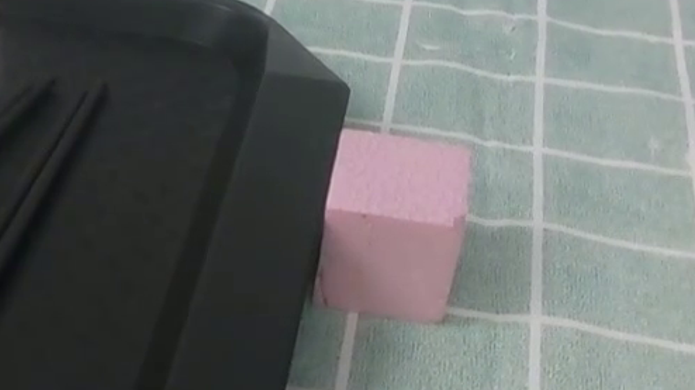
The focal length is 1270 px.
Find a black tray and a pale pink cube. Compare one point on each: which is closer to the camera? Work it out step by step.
Black tray: pixel (183, 340), depth: about 29.4 cm
Pale pink cube: pixel (394, 220), depth: about 32.4 cm
Depths: 29.4 < 32.4
Answer: black tray
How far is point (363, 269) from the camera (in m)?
0.335
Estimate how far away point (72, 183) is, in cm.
37.5
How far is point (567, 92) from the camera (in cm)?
43.2
